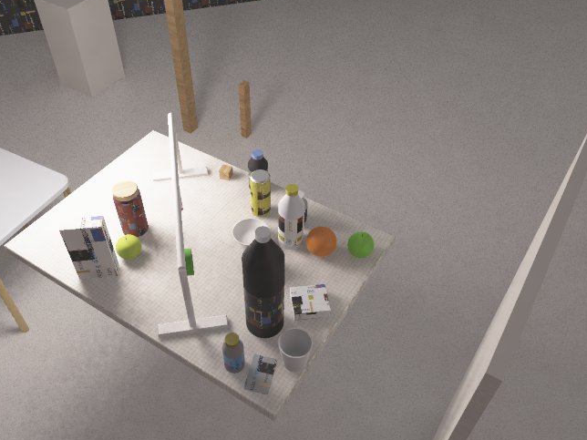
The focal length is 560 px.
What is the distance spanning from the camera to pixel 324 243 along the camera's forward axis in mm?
1384

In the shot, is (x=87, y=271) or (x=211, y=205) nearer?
(x=87, y=271)

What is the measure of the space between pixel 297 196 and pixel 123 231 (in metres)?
0.479

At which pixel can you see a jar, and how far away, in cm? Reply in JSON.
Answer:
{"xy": [129, 209], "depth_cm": 138.0}

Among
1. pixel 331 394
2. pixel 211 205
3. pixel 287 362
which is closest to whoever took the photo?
pixel 287 362

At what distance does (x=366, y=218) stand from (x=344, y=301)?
3.986ft

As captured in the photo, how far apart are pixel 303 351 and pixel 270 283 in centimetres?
20.2

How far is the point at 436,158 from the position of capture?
110.82 inches

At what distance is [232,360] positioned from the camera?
3.810 ft

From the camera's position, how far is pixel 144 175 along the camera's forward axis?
1633 mm

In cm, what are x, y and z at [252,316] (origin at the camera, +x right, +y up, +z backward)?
(-8.8, -21.1, -121.3)

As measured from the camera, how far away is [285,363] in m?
1.187

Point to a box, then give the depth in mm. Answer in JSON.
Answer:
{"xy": [89, 247], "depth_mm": 1287}

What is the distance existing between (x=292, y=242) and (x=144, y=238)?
39.3 cm

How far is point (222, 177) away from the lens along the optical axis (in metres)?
1.621

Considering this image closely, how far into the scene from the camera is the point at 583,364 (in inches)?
80.39

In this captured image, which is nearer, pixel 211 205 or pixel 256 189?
pixel 256 189

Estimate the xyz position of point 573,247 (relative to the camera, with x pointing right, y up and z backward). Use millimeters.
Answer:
(1194, -117, -2430)

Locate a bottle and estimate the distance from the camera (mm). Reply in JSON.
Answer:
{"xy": [233, 353], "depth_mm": 1148}

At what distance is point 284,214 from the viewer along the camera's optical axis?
1359mm

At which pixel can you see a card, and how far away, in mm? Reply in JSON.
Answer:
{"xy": [261, 374], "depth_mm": 1201}
